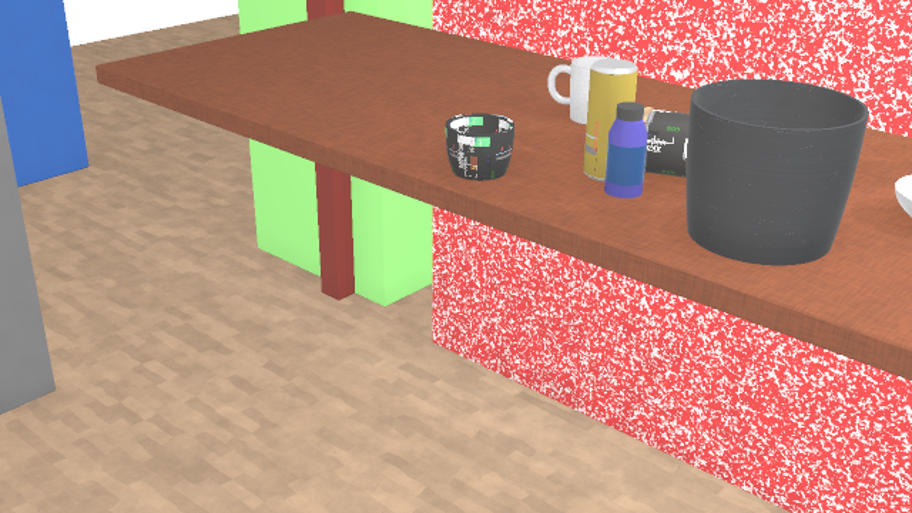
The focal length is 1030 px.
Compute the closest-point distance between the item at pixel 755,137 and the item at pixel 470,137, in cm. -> 21.6 cm
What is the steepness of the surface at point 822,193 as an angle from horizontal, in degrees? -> 86 deg
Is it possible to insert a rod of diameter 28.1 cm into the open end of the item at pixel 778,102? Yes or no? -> no
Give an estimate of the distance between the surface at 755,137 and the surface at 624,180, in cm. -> 21.9 cm
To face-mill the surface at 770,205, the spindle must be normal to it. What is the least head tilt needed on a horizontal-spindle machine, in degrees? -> 5 deg
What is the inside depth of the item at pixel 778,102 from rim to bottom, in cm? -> 13.5 cm
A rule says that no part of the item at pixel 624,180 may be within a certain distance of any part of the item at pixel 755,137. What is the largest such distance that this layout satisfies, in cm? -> 6.8 cm
